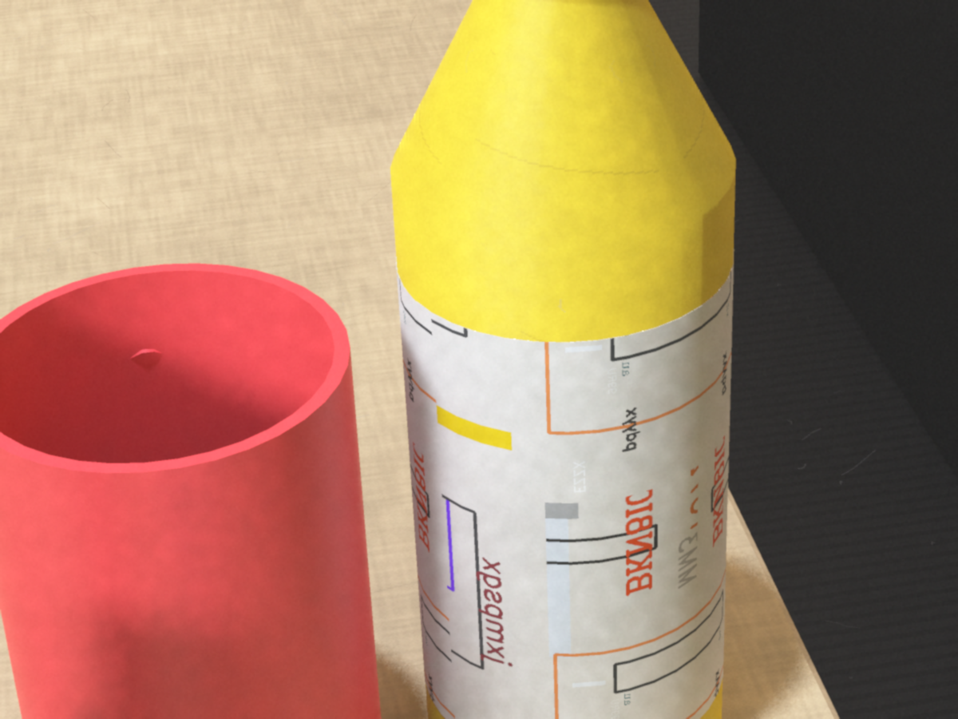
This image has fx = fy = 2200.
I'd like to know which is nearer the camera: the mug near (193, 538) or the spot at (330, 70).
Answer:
mug near (193, 538)
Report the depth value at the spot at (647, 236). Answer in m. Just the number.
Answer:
0.403
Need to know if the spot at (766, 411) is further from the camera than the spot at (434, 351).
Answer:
yes
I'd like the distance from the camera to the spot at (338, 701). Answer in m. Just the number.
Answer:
0.442
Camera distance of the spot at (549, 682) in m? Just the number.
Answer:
0.456
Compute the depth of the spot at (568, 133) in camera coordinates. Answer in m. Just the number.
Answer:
0.399
